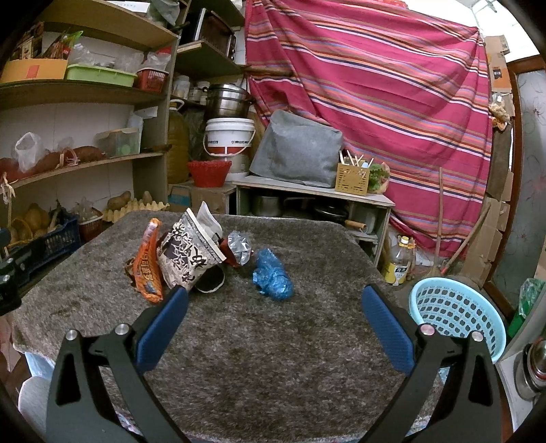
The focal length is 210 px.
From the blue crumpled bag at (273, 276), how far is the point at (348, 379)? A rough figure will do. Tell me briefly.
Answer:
Estimated: 7 inches.
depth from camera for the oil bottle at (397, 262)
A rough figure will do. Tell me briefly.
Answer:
Depth: 42 inches.
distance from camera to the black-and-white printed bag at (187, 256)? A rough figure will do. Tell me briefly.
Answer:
Its depth is about 11 inches.
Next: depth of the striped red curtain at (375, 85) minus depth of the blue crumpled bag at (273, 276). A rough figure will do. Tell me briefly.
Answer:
I'd say 26 inches.
